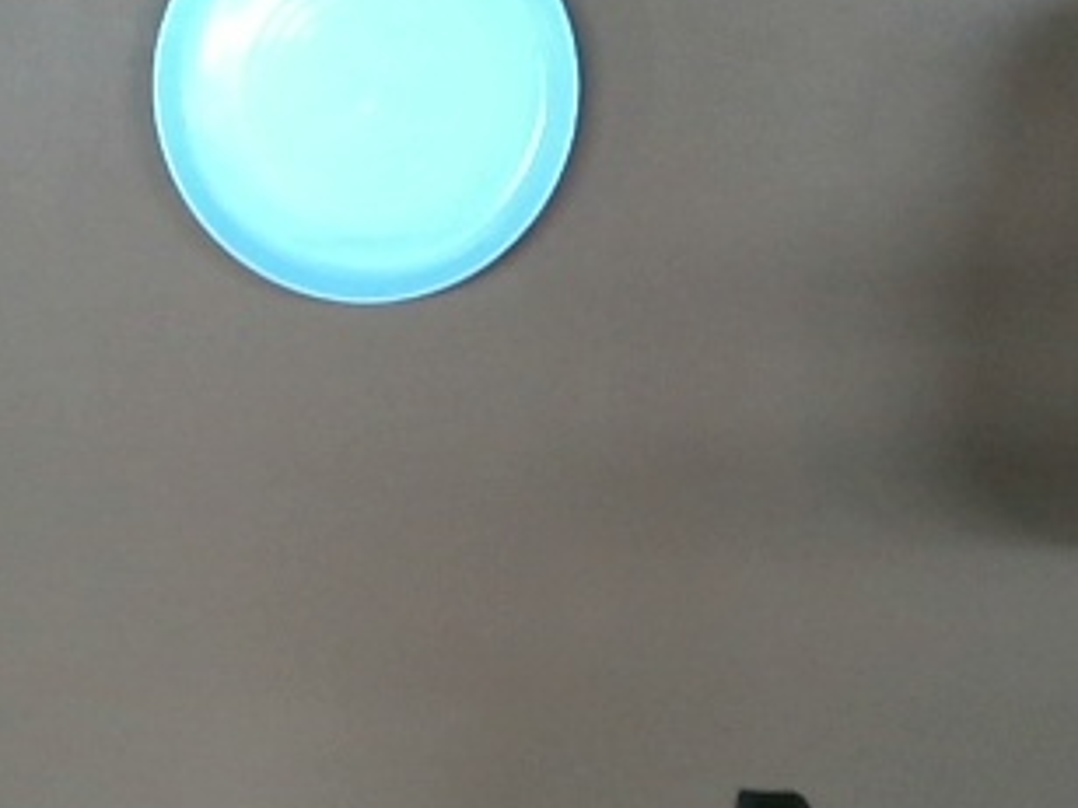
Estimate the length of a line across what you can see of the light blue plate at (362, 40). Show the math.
Physical size ≈ 18.4 cm
Edges: (155, 87), (575, 87)
Size in pixels = 575 - 155 = 420 px
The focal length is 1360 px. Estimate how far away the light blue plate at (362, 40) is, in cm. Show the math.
Depth = focal length · physical size / size in pixels = 1360 · 18.4 / 420 = 59.6 cm
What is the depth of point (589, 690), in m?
0.655
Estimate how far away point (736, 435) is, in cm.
63.1
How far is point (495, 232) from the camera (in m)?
0.605
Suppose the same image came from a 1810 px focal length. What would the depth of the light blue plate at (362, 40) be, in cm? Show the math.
Depth = focal length · physical size / size in pixels = 1810 · 18.4 / 420 = 79.3 cm
